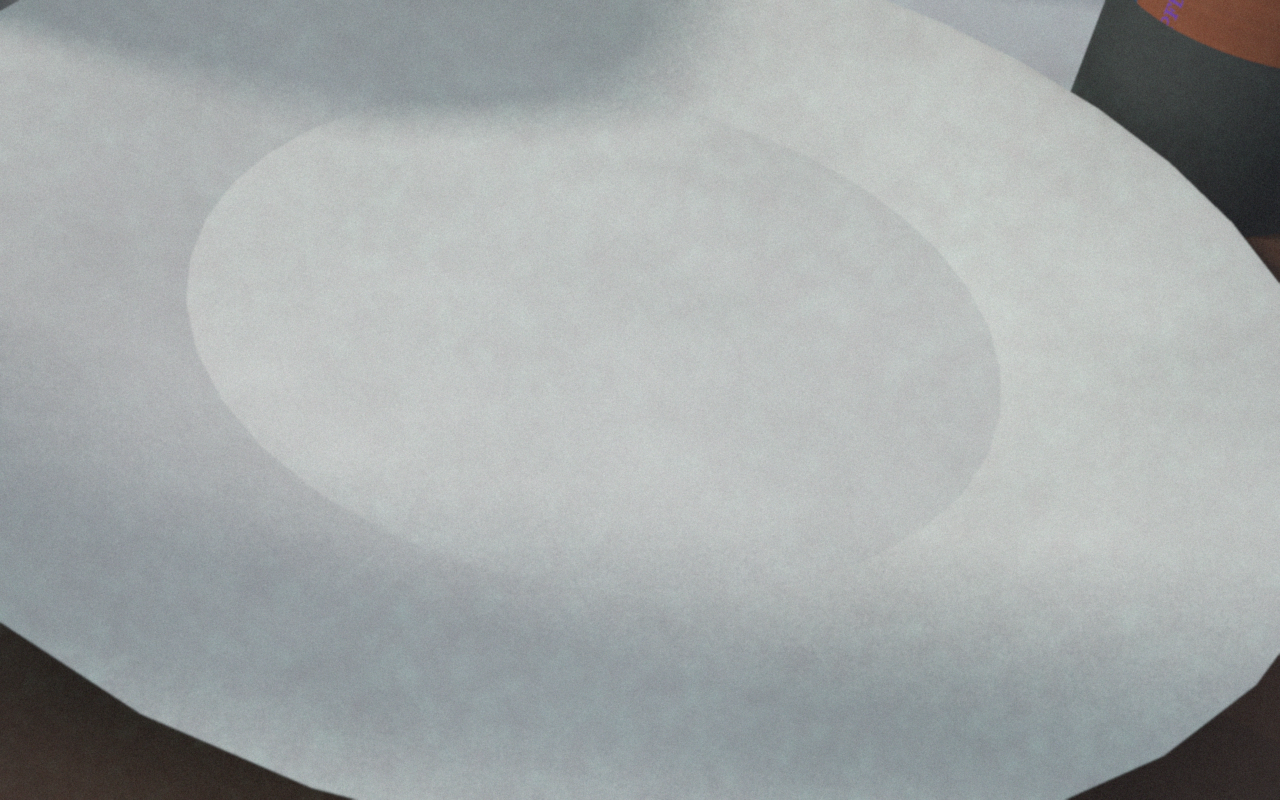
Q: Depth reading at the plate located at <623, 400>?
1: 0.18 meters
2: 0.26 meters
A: 2: 0.26 meters
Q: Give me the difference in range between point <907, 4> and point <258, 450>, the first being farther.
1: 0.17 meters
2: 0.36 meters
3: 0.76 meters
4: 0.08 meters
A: 1: 0.17 meters
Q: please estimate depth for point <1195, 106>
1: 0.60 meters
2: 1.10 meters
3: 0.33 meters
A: 3: 0.33 meters
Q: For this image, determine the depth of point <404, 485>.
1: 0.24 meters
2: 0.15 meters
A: 1: 0.24 meters
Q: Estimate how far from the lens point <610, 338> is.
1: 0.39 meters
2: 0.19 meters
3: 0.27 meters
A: 3: 0.27 meters
